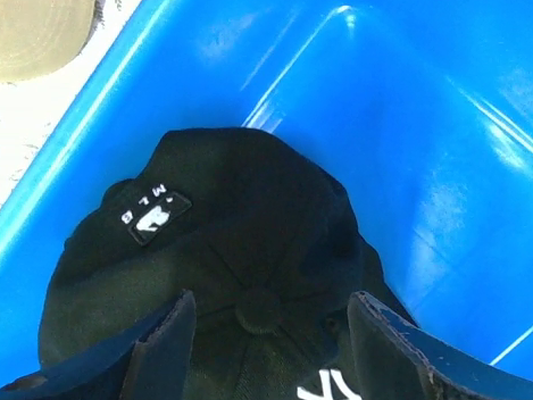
Operator: To push the black cap @ (232, 219) away from the tan cap @ (2, 22), which side of the black cap @ (232, 219) does my hand go on, right or left, from the camera's view?
Robot: left
Operator: Reading the photo left to right like a line of English text, do you come to the blue bin @ (463, 92) before or after the photo's centre?
Robot: after
Operator: If a crop mistakenly cut the tan cap @ (2, 22) out of the photo, which half was kept, right or left?
Robot: right
Operator: Suppose the image is mirrored top-to-bottom; is the tan cap @ (2, 22) then positioned lower in it than the black cap @ (232, 219)?
Robot: yes
Operator: If a depth map placed the tan cap @ (2, 22) at the distance where the black cap @ (232, 219) really is, would the mapped distance for the tan cap @ (2, 22) be too low or too high?
Robot: too low
Operator: If only the left half of the picture were kept, would the part of the blue bin @ (463, 92) be cropped out?
Robot: yes
